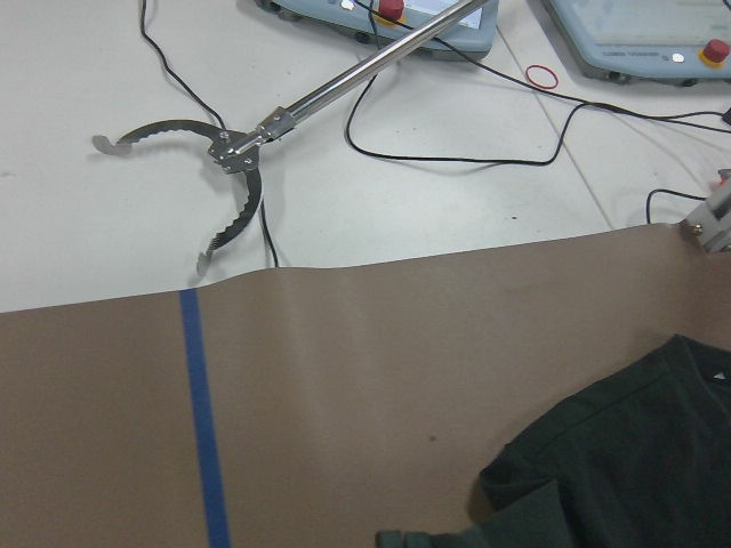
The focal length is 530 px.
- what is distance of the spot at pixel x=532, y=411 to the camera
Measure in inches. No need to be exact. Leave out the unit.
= 13
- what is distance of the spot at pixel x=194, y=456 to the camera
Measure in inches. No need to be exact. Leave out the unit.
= 11
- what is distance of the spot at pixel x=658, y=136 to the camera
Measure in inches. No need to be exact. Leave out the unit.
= 25
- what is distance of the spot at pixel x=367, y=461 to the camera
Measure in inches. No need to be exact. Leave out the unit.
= 11
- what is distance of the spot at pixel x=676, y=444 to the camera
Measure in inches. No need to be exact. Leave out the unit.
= 12
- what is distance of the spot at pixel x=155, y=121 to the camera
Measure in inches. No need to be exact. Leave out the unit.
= 21
